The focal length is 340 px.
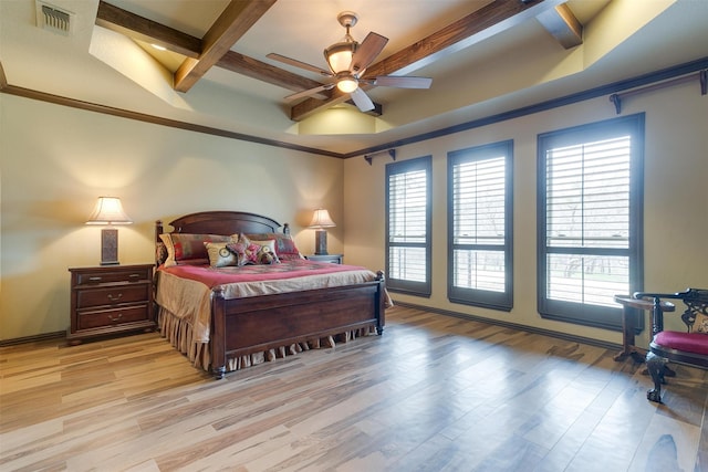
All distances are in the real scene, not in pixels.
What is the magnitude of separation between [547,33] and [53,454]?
4.75 meters

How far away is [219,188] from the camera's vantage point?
4953mm

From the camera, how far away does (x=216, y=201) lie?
493 cm

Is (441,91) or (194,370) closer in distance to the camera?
(194,370)

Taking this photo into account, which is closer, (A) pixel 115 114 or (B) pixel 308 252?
(A) pixel 115 114

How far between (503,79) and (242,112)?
3216 millimetres

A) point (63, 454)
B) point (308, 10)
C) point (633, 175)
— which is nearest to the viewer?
point (63, 454)

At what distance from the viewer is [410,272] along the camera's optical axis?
17.8ft

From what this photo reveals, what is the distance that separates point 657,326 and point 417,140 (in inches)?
144

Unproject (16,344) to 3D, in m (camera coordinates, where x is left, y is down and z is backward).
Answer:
(3.51, 1.13, -3.57)

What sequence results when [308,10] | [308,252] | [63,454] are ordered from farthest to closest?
[308,252] → [308,10] → [63,454]

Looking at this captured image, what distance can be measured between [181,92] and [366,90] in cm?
219

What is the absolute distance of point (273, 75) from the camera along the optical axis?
3.81m

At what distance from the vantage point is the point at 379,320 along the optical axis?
394cm

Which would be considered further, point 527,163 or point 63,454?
point 527,163

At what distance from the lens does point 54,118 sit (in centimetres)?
375

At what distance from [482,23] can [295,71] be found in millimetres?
2117

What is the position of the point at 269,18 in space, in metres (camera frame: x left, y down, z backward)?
(0.73, -1.87, -2.95)

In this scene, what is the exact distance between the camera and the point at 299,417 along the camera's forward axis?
2.18 metres

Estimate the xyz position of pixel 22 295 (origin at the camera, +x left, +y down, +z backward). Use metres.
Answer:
(3.50, 0.63, -3.62)

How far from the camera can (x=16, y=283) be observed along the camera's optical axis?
358 centimetres

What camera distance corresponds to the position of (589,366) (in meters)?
3.00

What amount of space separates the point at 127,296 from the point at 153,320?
0.39 metres
